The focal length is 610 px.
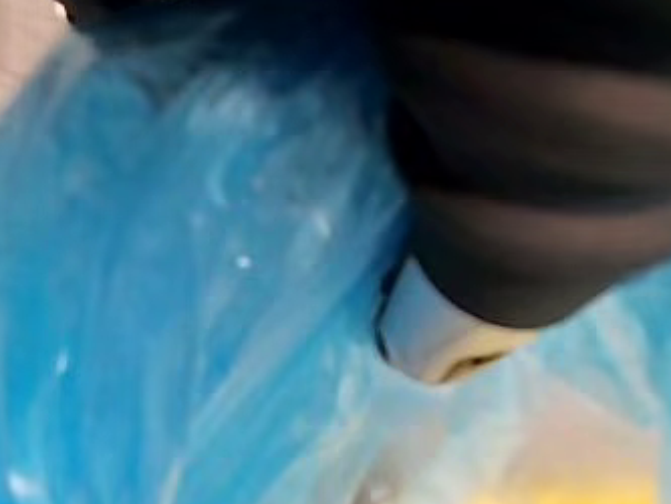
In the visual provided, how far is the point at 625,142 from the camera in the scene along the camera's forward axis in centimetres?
4.4

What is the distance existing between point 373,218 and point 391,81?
1.9cm

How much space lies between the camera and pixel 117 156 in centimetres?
8.8

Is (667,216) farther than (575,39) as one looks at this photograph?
Yes

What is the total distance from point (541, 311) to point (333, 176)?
3.5 cm

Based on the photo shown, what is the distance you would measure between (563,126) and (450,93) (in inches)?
0.40

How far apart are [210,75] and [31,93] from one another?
49 mm

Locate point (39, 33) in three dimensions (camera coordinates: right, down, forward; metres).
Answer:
(-0.292, -0.214, 0.622)

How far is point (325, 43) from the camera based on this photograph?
76mm

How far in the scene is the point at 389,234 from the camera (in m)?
0.07

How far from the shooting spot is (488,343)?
0.10 m

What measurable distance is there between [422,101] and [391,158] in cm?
1.2

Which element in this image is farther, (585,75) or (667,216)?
(667,216)

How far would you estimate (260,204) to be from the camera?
0.07 metres

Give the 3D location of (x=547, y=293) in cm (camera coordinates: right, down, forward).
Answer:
(2.4, 0.5, 6.8)

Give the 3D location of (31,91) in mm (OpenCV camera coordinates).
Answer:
(-55, -29, 113)

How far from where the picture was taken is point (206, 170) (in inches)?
3.08

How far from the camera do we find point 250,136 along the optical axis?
0.08 meters

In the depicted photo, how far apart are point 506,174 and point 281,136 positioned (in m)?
0.03

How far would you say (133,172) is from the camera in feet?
0.28
